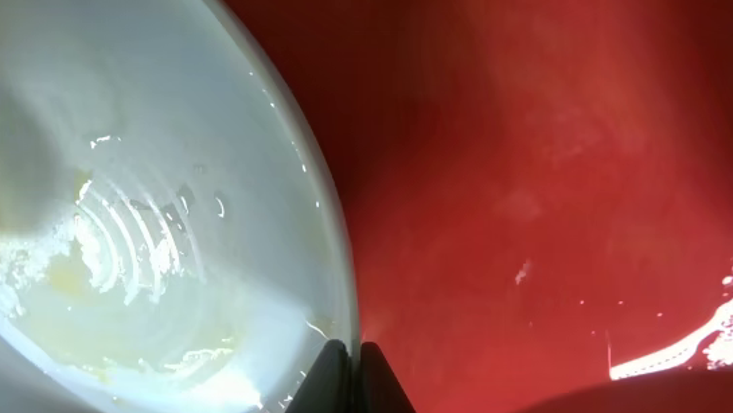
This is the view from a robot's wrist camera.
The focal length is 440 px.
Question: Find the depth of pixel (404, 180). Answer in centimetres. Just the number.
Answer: 9.2

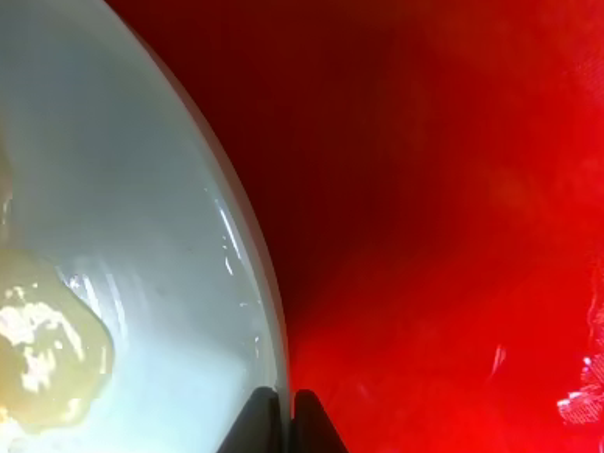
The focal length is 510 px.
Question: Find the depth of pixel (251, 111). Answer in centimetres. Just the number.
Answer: 9.5

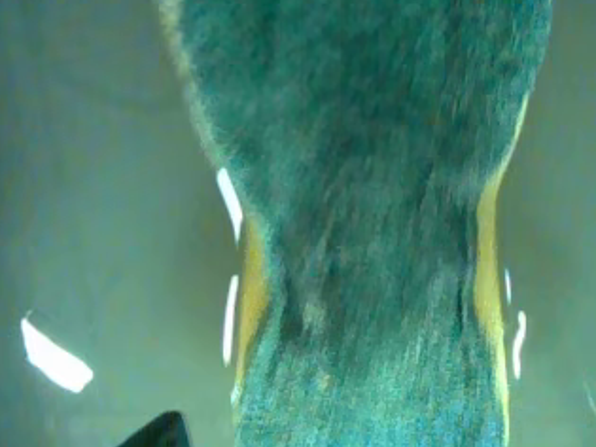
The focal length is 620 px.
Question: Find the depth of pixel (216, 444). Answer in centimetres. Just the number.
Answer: 15.4

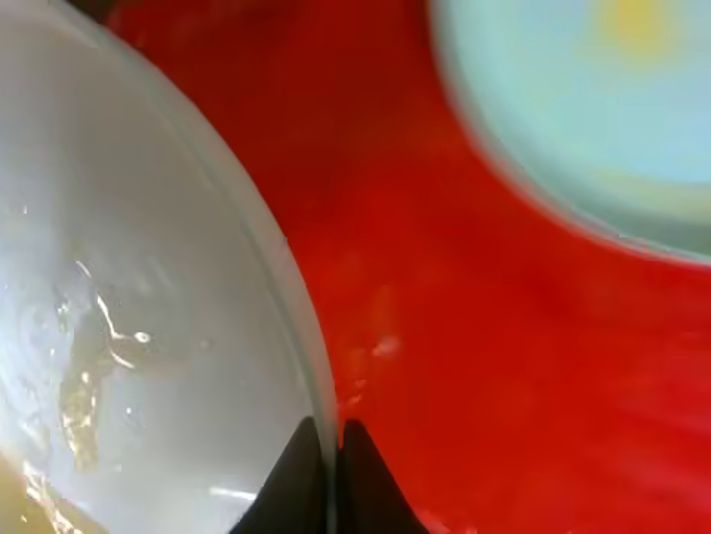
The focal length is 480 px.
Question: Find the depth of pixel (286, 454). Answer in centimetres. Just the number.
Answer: 7.5

